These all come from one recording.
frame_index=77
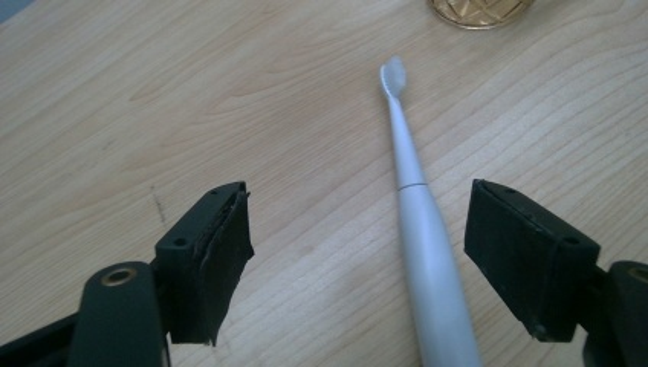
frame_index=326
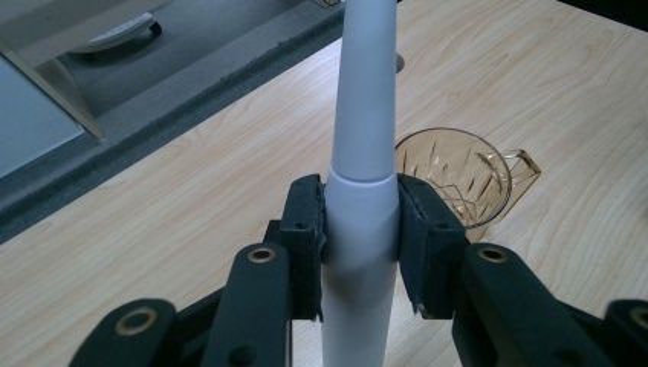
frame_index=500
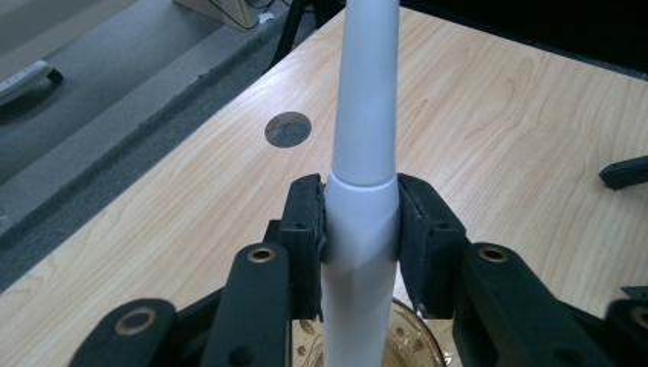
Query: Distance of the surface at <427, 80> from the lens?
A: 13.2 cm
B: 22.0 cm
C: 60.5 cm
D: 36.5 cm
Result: D: 36.5 cm
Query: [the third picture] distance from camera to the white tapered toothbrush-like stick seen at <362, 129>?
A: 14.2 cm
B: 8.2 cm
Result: B: 8.2 cm
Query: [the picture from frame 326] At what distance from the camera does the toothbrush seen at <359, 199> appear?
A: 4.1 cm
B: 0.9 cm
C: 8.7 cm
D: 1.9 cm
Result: C: 8.7 cm
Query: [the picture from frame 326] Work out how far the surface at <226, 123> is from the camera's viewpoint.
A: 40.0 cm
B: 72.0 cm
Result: A: 40.0 cm
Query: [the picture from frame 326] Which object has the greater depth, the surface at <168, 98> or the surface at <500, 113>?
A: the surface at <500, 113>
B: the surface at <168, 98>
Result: B: the surface at <168, 98>
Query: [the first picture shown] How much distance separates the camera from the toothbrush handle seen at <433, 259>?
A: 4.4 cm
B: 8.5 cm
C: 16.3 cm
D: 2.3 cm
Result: C: 16.3 cm
